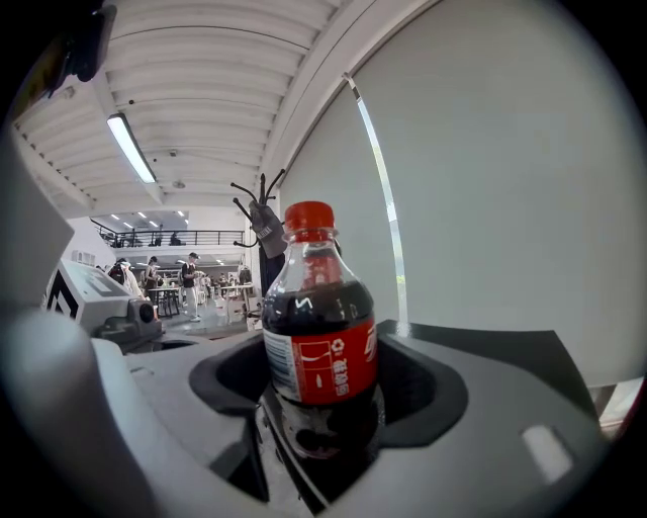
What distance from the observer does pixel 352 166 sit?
81.4 cm

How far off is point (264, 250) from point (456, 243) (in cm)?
76.1

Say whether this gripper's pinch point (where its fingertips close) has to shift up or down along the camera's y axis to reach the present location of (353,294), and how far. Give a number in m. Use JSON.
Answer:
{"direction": "up", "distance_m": 0.033}

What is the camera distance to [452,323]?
406mm

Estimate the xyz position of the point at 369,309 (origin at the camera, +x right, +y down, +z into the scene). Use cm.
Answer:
(2.7, 3.0, 8.5)

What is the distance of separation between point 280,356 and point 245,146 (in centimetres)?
246.1

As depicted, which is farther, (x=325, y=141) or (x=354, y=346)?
(x=325, y=141)

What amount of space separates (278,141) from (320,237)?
6.574ft

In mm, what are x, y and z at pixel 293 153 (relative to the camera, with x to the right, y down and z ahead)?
(-350, -1208, 1546)

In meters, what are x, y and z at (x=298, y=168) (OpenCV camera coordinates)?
(-0.279, -0.986, 1.532)

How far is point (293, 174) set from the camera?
1.67 meters

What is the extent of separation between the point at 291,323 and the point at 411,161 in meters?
0.71

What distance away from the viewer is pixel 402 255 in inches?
22.83

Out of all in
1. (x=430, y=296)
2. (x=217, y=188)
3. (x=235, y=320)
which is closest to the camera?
(x=430, y=296)

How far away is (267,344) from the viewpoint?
0.255ft

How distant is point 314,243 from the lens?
93 millimetres

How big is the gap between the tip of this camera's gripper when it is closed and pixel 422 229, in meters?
0.57

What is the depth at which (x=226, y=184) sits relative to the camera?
238.2 centimetres

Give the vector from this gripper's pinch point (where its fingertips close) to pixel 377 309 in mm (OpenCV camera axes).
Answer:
(265, 193, 588)

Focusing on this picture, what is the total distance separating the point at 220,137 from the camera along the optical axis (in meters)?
1.39

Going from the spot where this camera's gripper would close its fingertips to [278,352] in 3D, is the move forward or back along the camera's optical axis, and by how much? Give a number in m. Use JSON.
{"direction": "back", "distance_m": 0.036}

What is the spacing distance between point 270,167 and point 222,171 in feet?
2.96

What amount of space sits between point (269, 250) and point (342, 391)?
64.1cm

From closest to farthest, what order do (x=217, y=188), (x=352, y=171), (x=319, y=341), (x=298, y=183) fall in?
(x=319, y=341), (x=352, y=171), (x=298, y=183), (x=217, y=188)

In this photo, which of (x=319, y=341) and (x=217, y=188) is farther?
(x=217, y=188)

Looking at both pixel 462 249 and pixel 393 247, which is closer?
pixel 462 249

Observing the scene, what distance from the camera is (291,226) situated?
3.71 inches
